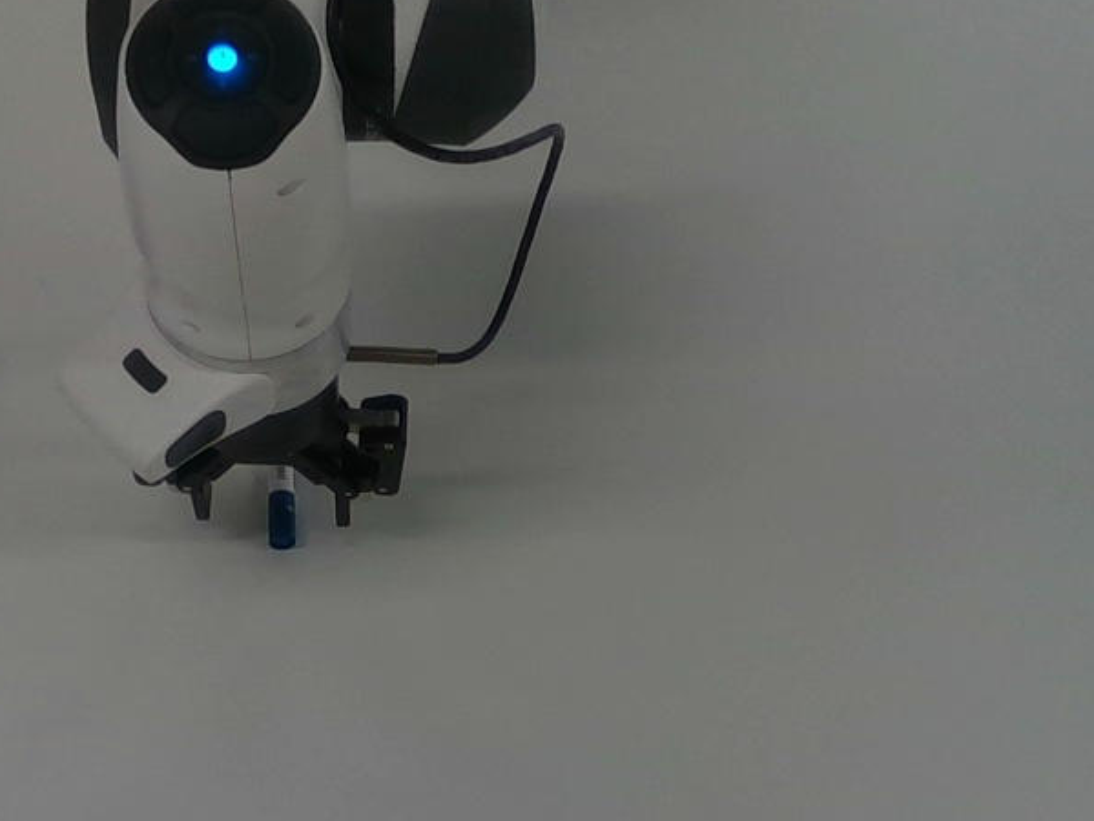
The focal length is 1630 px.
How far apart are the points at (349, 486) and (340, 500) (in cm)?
2.0
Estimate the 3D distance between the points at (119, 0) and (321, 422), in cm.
21.1
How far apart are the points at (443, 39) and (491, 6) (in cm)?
2.2
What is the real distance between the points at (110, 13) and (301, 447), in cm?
21.5
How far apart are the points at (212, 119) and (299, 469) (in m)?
0.271
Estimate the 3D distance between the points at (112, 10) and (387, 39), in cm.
10.6
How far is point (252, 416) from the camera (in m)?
0.693
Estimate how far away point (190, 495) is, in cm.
85.0
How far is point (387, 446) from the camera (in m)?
0.789
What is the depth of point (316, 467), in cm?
80.4
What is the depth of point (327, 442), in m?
0.792
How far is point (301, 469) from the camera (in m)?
0.806
